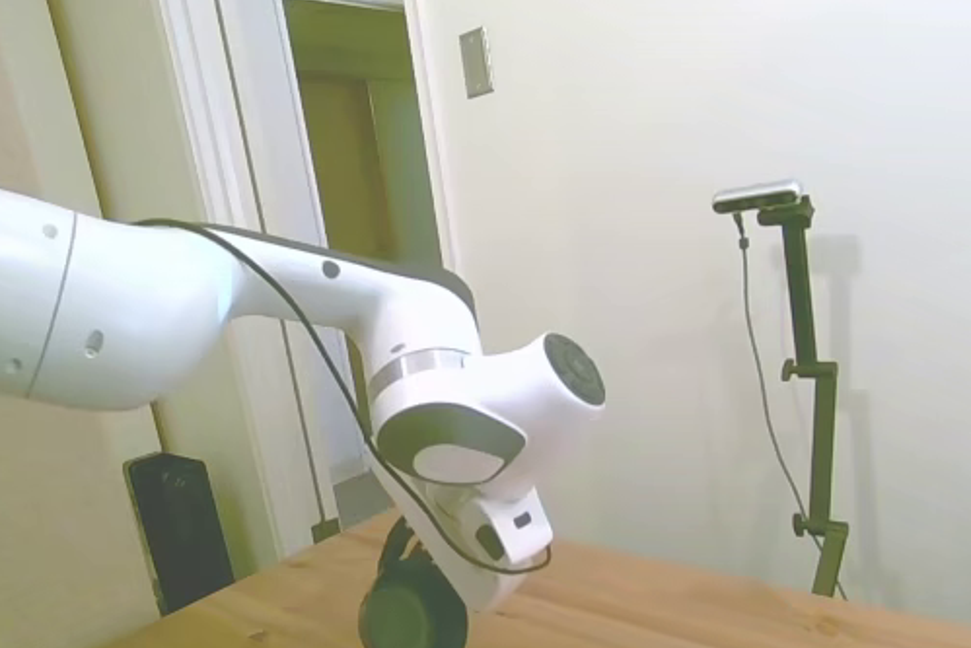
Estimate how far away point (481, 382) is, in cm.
55.5
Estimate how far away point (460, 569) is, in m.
0.706
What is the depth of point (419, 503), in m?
0.720
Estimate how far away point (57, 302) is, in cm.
39.0
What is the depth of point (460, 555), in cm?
70.2
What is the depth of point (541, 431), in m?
0.583
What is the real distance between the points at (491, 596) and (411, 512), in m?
0.113
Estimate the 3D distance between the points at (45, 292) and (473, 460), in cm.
28.8
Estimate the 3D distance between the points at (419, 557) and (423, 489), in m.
0.077
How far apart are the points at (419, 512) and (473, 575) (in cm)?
7.9
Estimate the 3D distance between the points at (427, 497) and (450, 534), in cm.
4.1
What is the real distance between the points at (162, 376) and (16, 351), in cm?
7.3
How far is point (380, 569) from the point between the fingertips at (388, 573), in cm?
1.5
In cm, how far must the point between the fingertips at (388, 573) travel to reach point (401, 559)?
4.7
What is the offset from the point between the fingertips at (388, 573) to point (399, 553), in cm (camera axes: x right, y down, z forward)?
1.8, -2.7, -3.8
